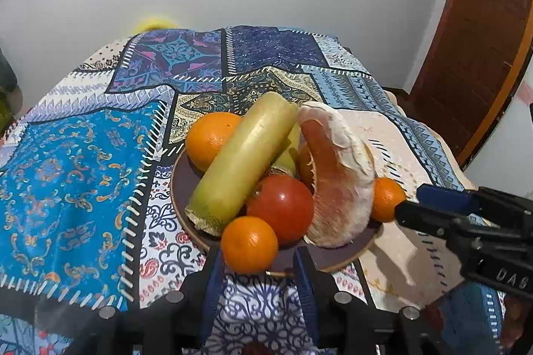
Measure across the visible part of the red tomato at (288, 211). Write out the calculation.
Real span ≈ 4.5 cm
Endpoints: (258, 185), (307, 228)
Apparent span = √((307 - 258)² + (228 - 185)²) = 65 px
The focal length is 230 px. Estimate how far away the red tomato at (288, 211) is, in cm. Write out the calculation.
Depth = focal length × real span / apparent span = 230 × 4.5 / 65 = 15.9 cm
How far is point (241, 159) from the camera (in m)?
0.158
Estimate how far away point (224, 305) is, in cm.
14.7
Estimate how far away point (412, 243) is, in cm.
19.6
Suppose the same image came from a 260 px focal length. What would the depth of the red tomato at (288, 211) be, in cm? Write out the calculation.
Depth = focal length × real span / apparent span = 260 × 4.5 / 65 = 18.0 cm
